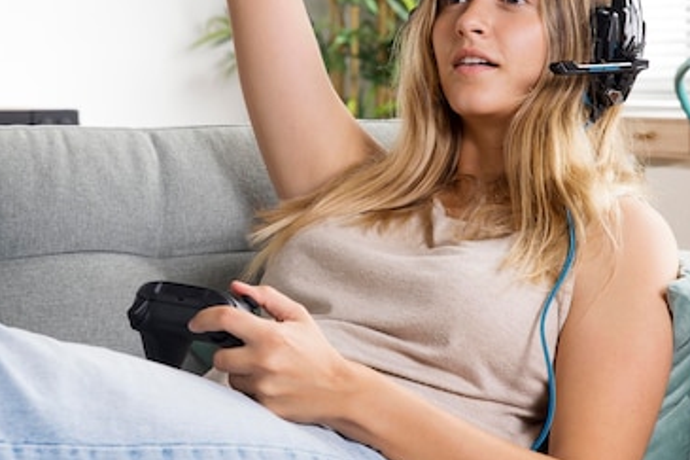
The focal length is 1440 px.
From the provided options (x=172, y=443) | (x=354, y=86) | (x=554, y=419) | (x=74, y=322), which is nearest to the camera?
(x=172, y=443)

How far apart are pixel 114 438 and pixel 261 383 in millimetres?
183

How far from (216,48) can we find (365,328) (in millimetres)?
3232

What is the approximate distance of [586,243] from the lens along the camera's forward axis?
139cm

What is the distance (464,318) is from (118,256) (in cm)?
46

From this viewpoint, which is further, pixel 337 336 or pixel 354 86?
pixel 354 86

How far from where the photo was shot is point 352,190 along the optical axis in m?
1.58

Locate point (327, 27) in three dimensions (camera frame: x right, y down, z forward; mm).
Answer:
(-55, -654, 4625)

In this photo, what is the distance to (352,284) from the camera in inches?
57.3

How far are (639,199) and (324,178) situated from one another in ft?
1.21

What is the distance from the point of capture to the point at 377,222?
153 cm

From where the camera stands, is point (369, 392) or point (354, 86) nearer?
point (369, 392)

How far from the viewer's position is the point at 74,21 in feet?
14.0

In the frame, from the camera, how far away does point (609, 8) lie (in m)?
1.51

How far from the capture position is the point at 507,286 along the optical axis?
137 centimetres

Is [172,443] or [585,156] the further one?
[585,156]

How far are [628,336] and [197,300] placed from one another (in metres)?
0.39

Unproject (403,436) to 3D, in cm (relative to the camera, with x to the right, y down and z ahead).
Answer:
(5, 18, 123)

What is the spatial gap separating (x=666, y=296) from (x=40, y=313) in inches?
26.1

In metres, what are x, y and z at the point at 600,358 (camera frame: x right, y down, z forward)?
(0.23, 0.12, 1.31)

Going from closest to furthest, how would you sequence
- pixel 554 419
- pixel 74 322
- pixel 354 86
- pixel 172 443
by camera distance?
pixel 172 443, pixel 554 419, pixel 74 322, pixel 354 86

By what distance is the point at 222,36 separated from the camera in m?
4.46

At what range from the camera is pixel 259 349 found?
1207mm
